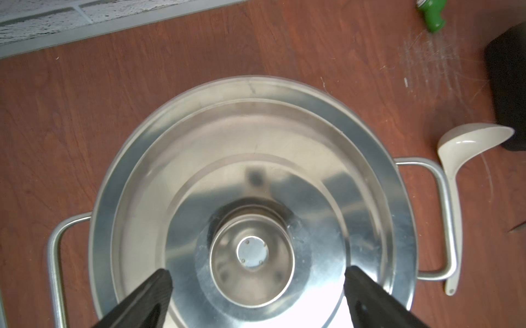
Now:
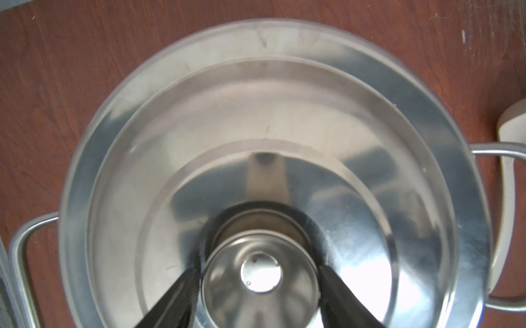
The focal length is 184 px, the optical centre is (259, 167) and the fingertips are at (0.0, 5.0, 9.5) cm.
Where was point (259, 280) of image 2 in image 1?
[251, 258]
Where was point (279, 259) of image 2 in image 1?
[266, 240]
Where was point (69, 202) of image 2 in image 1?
[101, 203]
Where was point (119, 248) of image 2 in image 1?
[143, 236]
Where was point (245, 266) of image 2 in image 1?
[240, 247]
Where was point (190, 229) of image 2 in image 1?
[199, 220]
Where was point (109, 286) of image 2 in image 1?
[131, 268]
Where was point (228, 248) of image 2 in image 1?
[228, 229]
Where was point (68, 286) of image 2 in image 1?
[92, 273]
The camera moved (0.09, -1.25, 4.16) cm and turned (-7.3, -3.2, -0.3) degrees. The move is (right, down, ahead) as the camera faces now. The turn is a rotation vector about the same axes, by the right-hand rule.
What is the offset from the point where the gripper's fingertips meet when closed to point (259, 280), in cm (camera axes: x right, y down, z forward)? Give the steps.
Match in image 1: (251, 258)
Lens distortion: small
Corrected for the turn = (251, 258) rotated by (7.3, 3.2, 0.3) degrees = (261, 230)
Disparity in y = 230 - 280 = -50 px
Pixels from centre = 230 - 167 = 63 px
Depth = (focal length * move down - pixels from centre * move ahead) / disparity = (184 * (-1.25) - 63 * 4.16) / (-50) = (-230 - 262.08) / (-50) = -492.08 / (-50) = 9.8 cm
Right of the camera ~ 0.0 cm
Down from the camera ~ 5.6 cm
Offset = (right, down, depth) - fingertips = (0.0, 5.6, 9.8) - (0.0, 5.0, 9.5) = (0.0, 0.6, 0.3) cm
Between the fingers? yes
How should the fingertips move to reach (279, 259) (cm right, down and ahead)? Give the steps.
Match in image 1: (266, 240)
Lens distortion: small
Corrected for the turn = (266, 240) rotated by (7.3, 3.2, 0.3) degrees = (276, 214)
Disparity in y = 214 - 259 = -45 px
Pixels from centre = 214 - 167 = 47 px
Depth = (focal length * move down - pixels from centre * move ahead) / disparity = (184 * (-1.25) - 47 * 4.16) / (-45) = (-230 - 195.52) / (-45) = -425.52 / (-45) = 9.5 cm
Right of the camera ~ 1.0 cm
Down from the camera ~ 4.4 cm
Offset = (right, down, depth) - fingertips = (1.0, 4.4, 9.5) - (0.0, 5.0, 9.5) = (1.0, -0.6, 0.0) cm
Between the fingers? yes
